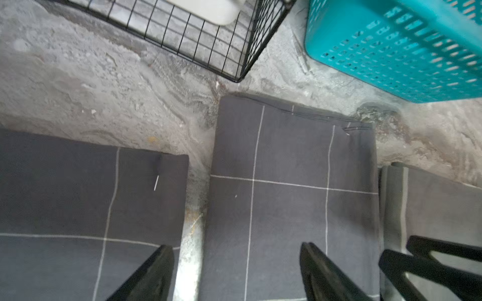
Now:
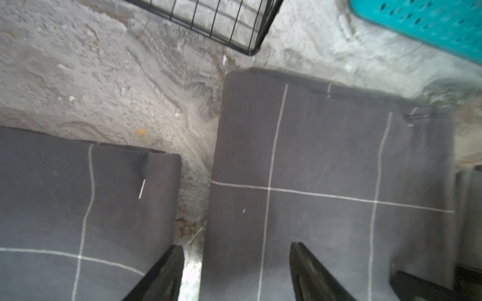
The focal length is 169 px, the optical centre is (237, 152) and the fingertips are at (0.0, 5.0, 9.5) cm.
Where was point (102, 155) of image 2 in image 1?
[126, 156]
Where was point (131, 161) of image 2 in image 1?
[149, 160]
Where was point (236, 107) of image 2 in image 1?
[227, 121]
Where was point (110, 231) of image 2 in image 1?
[132, 216]
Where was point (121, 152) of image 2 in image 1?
[142, 154]
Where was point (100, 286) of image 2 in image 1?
[123, 261]
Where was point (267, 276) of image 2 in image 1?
[254, 246]
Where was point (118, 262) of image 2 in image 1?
[139, 240]
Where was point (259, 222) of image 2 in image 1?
[247, 205]
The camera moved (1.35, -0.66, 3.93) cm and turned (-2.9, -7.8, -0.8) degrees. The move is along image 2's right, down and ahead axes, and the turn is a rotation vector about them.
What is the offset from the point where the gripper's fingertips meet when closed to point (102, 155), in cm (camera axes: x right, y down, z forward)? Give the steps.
Same point in image 1: (126, 156)
Lens distortion: small
Corrected for the turn = (126, 156) rotated by (2.9, 7.8, 0.8) degrees = (156, 146)
Shift in x = 156 - 102 = 54 px
Pixels from centre = 156 - 237 = -81 px
Depth = (focal length × move right - pixels from centre × move ahead) / shift = (169 × 1.35 - (-81) × 3.93) / 54 = (228.15 - (-318.33)) / 54 = 546.48 / 54 = 10.1 cm
Right of the camera = (x - centre x) × depth / focal length = (102 - 237) × 10.1 / 169 = -8.1 cm
Down from the camera = (y - centre y) × depth / focal length = (155 - 152) × 10.1 / 169 = 0.2 cm
Offset = (right, down, depth) - fingertips = (-8.1, 0.2, 10.1) - (0.0, 5.0, 9.5) = (-8.1, -4.8, 0.6) cm
Is that point where the fingertips would close? no
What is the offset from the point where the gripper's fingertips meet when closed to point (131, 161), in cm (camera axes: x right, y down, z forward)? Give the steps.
Same point in image 1: (149, 160)
Lens distortion: small
Corrected for the turn = (149, 160) rotated by (2.9, 7.8, 0.8) degrees = (176, 150)
Shift in x = 176 - 131 = 45 px
Pixels from centre = 176 - 237 = -61 px
Depth = (focal length × move right - pixels from centre × move ahead) / shift = (169 × 1.35 - (-61) × 3.93) / 45 = (228.15 - (-239.73)) / 45 = 467.88 / 45 = 10.4 cm
Right of the camera = (x - centre x) × depth / focal length = (131 - 237) × 10.4 / 169 = -6.5 cm
Down from the camera = (y - centre y) × depth / focal length = (161 - 152) × 10.4 / 169 = 0.6 cm
Offset = (right, down, depth) - fingertips = (-6.5, 0.6, 10.4) - (0.0, 5.0, 9.5) = (-6.5, -4.4, 0.9) cm
Is that point where the fingertips would close? no
